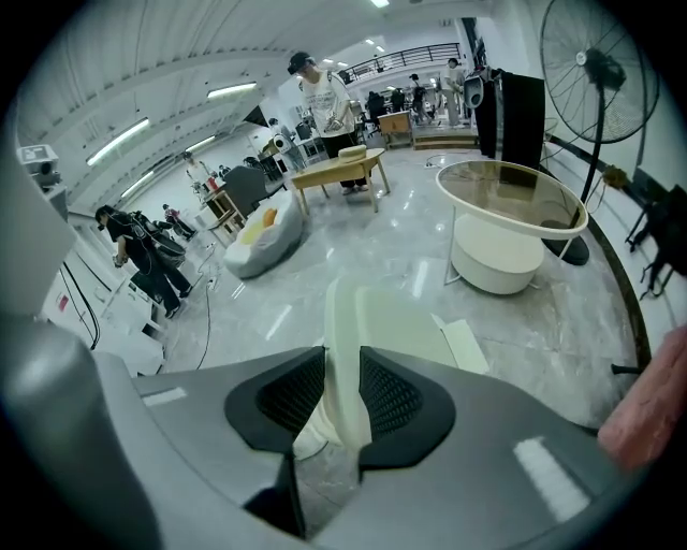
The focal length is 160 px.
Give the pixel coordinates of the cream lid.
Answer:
(398, 322)

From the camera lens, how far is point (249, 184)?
4.657 ft

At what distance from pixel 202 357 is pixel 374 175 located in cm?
274.6

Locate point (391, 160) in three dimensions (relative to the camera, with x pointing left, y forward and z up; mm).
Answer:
(-829, 2457, 1900)

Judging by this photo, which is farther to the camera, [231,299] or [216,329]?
[231,299]

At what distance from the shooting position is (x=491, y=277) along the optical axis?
0.51 metres

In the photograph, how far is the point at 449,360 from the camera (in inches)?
7.99

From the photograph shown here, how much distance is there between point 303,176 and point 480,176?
1.41 meters

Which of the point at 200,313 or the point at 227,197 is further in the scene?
the point at 227,197

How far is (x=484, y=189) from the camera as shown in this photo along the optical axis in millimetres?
625

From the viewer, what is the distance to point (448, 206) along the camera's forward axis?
1.11 meters

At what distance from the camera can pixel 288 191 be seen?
1299mm

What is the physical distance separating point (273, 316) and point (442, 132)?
4.16 meters

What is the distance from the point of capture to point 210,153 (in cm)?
416.6

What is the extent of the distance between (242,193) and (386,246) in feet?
5.40

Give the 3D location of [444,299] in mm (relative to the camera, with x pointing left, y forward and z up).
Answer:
(-465, 667, -137)

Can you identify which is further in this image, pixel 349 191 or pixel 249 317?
pixel 349 191

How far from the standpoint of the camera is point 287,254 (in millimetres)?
1378
